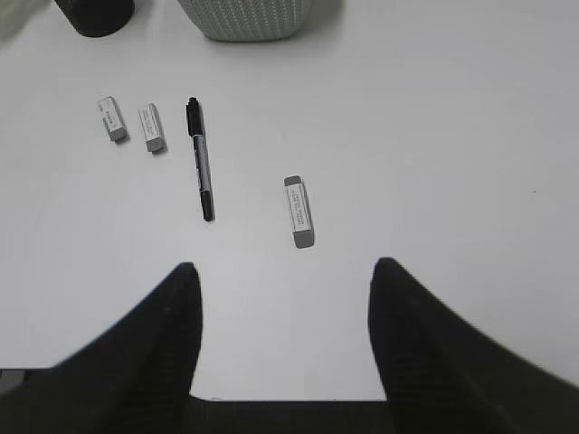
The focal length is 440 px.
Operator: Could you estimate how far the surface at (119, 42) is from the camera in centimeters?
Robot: 51.2 centimeters
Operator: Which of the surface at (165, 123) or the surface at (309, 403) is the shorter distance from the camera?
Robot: The surface at (309, 403)
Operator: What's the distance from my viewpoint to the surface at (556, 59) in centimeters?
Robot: 41.8 centimeters
